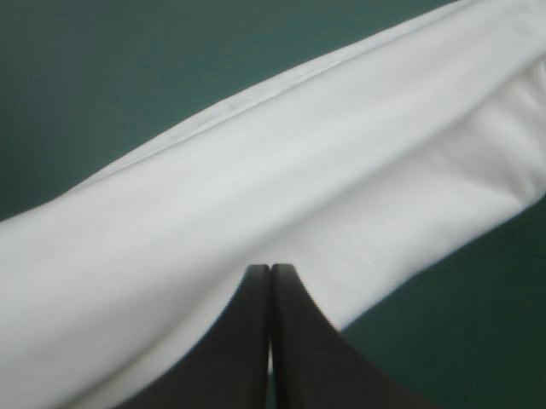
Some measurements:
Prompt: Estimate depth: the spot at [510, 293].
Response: Looks like 24.5 cm.

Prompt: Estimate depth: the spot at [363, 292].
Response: Looks like 22.1 cm.

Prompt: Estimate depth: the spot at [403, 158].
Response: Looks like 24.6 cm.

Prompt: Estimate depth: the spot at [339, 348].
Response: Looks like 7.6 cm.

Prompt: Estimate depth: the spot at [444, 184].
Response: Looks like 24.8 cm.

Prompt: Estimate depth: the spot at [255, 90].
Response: Looks like 23.8 cm.

